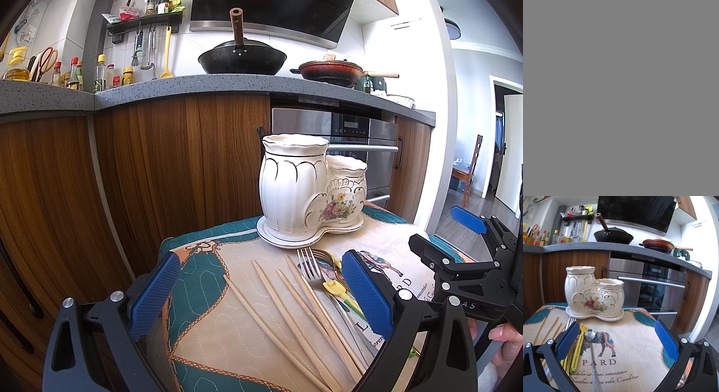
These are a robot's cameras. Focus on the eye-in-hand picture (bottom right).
- So how far away from us is the mat located at (639, 354) in this picture? Answer in cm. Leave out the unit.
= 16.1
- So how far away from us is the yellow utensil located at (578, 346) in this picture? Answer in cm. Leave out the unit.
= 15.3
- So how far away from us is the holder located at (594, 294) in this picture? Answer in cm. Leave out the unit.
= 23.1
- So how far away from us is point (673, 349) in this picture? Answer in cm. Leave out the unit.
= 6.2
